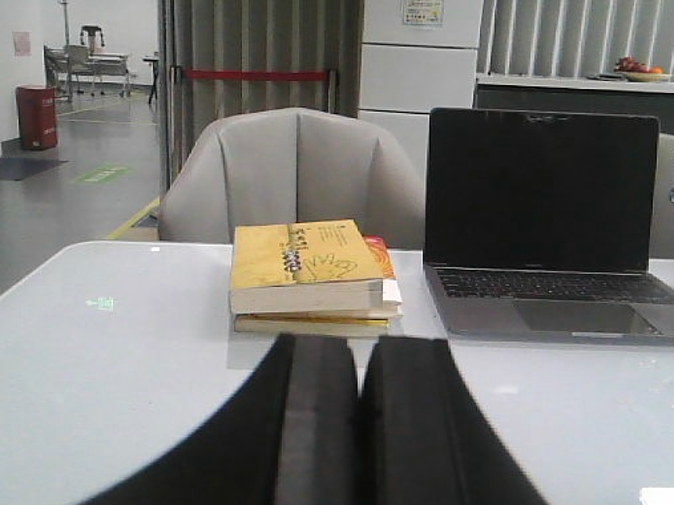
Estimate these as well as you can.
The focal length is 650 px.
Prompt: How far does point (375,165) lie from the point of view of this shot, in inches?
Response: 47.0 in

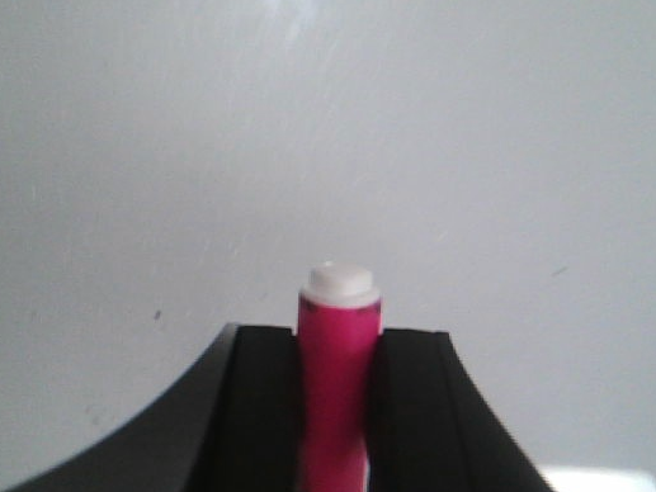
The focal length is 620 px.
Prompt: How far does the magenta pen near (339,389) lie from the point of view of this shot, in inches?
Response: 4.3 in

